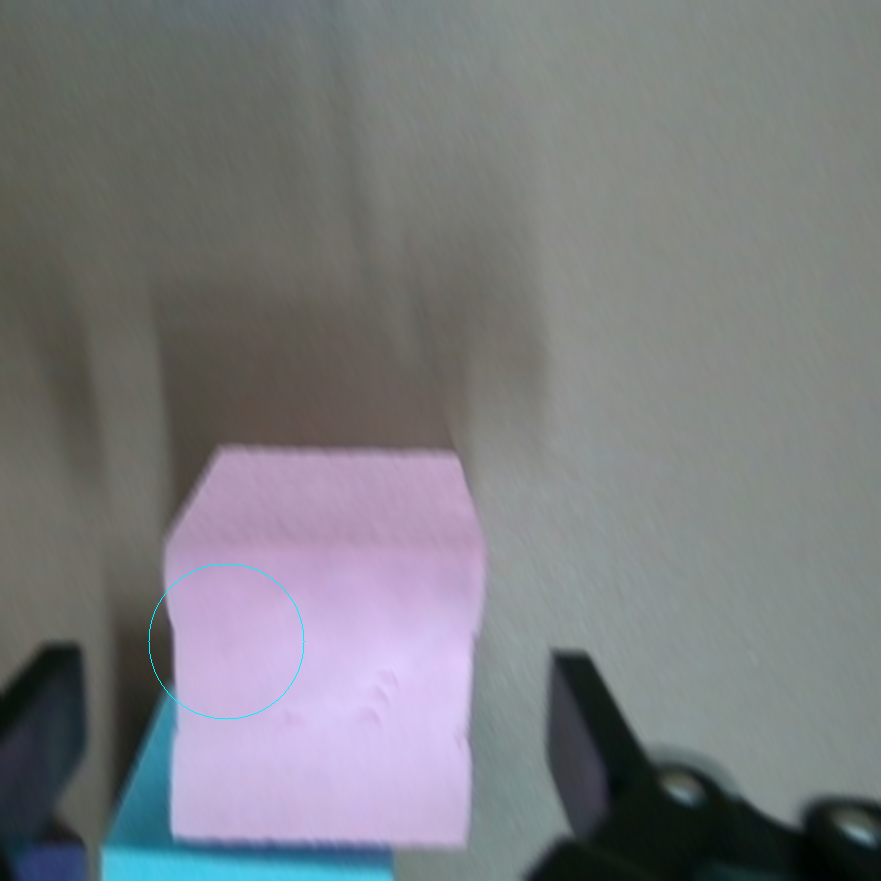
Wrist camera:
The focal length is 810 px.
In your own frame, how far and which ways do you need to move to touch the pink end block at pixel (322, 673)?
Right 0.2 cm, then up 1.3 cm, then back 1.9 cm
